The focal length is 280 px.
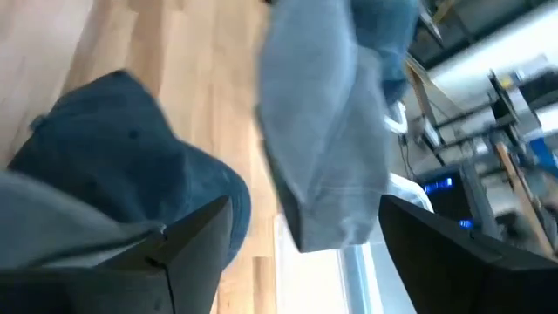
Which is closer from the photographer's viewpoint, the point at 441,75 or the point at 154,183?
the point at 154,183

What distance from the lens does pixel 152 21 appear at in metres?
0.368

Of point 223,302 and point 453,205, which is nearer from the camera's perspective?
point 223,302

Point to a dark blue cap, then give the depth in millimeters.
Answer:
[114,174], 234 millimeters

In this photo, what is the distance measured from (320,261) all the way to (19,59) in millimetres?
412

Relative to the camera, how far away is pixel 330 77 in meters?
0.145

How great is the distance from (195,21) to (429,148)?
3.640m

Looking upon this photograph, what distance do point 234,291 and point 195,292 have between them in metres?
0.264

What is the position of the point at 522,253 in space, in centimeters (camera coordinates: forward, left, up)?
(6.2, -5.3, -2.1)

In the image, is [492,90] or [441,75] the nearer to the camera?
[492,90]

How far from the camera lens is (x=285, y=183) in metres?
0.178

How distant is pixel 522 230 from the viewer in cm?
239.2

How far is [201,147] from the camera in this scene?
0.351 metres

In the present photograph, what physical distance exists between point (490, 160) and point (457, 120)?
1.045 meters

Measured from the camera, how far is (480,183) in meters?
2.560

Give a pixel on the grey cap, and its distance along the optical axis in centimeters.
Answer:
(65,222), 18.3 centimeters

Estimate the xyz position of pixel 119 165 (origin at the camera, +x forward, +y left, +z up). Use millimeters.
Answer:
(238, 140, -7)

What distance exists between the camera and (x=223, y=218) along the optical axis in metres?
0.093

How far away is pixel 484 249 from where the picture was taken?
0.209 feet
